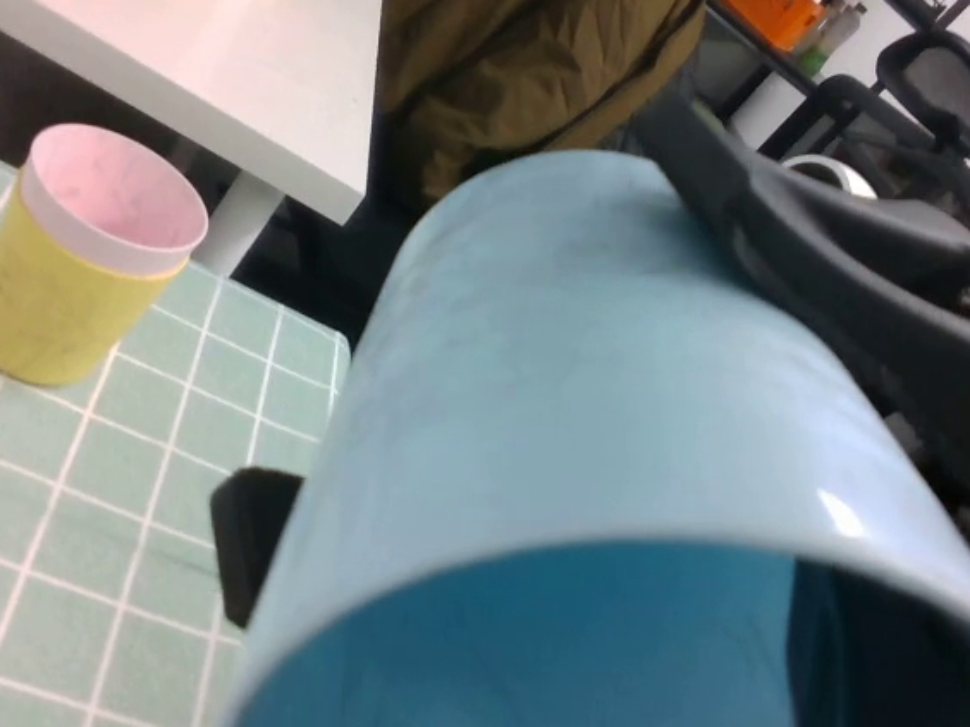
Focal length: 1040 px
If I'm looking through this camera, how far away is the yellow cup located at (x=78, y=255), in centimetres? About 41.9cm
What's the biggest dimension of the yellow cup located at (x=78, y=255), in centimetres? About 11.7cm
